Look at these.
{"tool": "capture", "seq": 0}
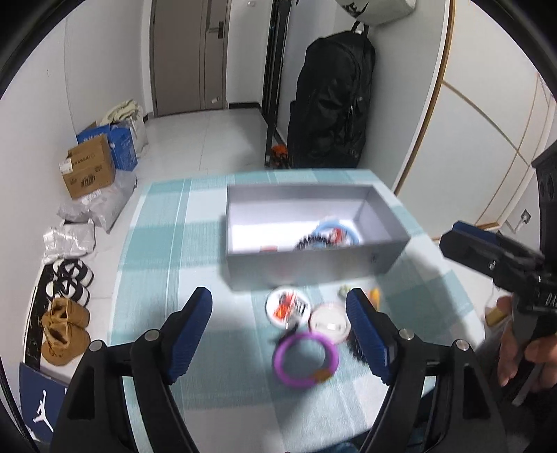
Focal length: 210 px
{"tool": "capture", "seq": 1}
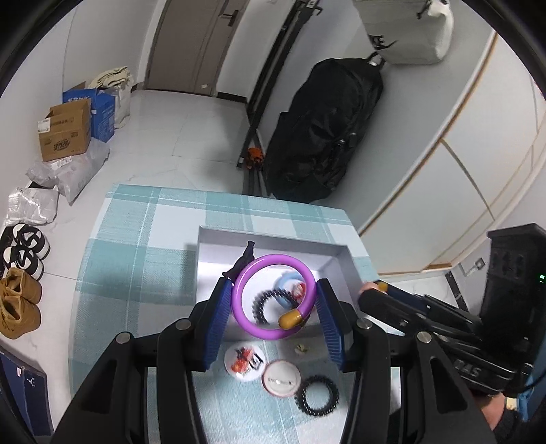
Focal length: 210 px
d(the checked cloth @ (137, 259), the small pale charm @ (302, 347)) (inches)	8.4
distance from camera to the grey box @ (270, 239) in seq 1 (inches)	9.0
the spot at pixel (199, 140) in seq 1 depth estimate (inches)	48.5
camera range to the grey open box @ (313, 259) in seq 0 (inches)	7.2
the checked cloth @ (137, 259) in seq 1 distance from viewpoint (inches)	8.1
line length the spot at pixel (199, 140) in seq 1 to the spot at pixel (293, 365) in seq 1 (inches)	54.1
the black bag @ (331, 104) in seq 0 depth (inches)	16.8
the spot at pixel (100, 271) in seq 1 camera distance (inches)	6.9
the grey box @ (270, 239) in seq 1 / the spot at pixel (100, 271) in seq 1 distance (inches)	7.9
